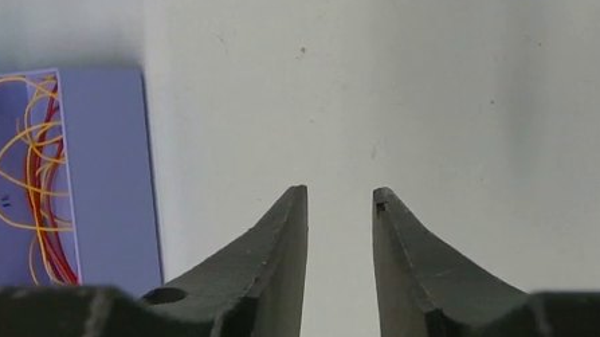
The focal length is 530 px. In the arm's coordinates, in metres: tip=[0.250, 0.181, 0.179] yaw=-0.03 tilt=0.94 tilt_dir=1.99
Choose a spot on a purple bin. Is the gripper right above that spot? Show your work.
Purple bin: pixel (105, 175)
Going straight down, the gripper lands at: (494, 150)
Error right in the picture ≈ -0.269 m
Error up in the picture ≈ -0.026 m
Picture right, in the arm's axes = (cos(yaw), sin(yaw)) = (cos(-0.03), sin(-0.03)) = (1.000, -0.030)
Picture up, in the arm's axes = (-sin(yaw), cos(yaw)) = (0.030, 1.000)
Move = error right × picture right + error up × picture up = -0.269 × (1.000, -0.030) + (-0.026) × (0.030, 1.000) = (-0.270, -0.018) m
New position = tip + move = (0.250, 0.181) + (-0.270, -0.018) = (-0.020, 0.163) m
Length of the move = √((-0.270)² + (-0.018)²) = 0.271 m
Lined up (within 0.02 m)? 0.271 ≥ 0.02, so no
